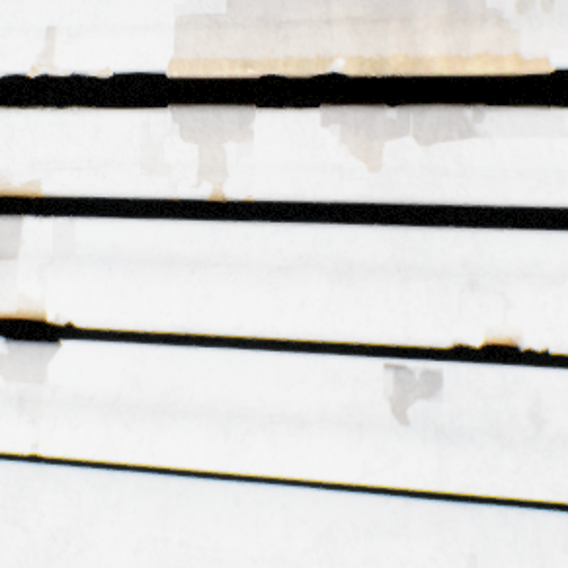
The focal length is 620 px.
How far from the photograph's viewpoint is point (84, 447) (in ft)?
3.79

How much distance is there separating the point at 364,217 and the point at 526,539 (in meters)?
0.58

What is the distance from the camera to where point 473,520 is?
116 centimetres

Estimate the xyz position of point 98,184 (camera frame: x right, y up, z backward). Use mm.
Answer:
(-347, 186, -1104)

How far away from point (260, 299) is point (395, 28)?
530mm

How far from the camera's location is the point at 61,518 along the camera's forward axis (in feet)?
3.83

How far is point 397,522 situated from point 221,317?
446mm

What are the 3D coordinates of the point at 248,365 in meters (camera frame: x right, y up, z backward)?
(-0.07, -0.14, -1.14)

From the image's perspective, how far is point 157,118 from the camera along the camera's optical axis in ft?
3.58

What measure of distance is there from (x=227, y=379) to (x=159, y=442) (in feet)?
0.55

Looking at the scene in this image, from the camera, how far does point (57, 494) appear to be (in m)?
1.16

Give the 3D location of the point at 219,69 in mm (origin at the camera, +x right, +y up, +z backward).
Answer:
(-120, 392, -1082)

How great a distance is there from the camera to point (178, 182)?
110 centimetres

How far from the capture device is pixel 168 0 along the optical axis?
1.07 metres

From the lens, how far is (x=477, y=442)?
3.76 ft

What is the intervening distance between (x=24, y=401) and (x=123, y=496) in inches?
9.8

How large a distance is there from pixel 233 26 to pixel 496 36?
45 cm

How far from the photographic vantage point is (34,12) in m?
1.07
